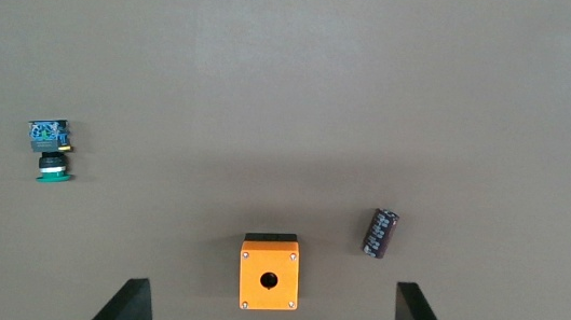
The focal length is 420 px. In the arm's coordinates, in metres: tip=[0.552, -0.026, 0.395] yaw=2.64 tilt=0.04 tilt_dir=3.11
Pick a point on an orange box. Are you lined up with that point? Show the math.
Orange box: at (270, 256)
Where the gripper would land: (282, 156)
Offset right in the image ≈ -0.017 m
Offset up in the image ≈ -0.117 m
Image right, in the arm's axes = (cos(yaw), sin(yaw)) = (cos(2.64), sin(2.64)) = (-0.877, 0.481)
Image up, in the arm's axes = (-sin(yaw), cos(yaw)) = (-0.481, -0.877)
Move = offset right × image right + offset up × image up = -0.017 × (-0.877, 0.481) + (-0.117) × (-0.481, -0.877) = (0.071, 0.094) m
New position = tip + move = (0.552, -0.026) + (0.071, 0.094) = (0.623, 0.068) m
Distance to move = √(0.071² + 0.094²) = 0.118 m
Lined up (within 0.02 m)? 0.118 ≥ 0.02, so no
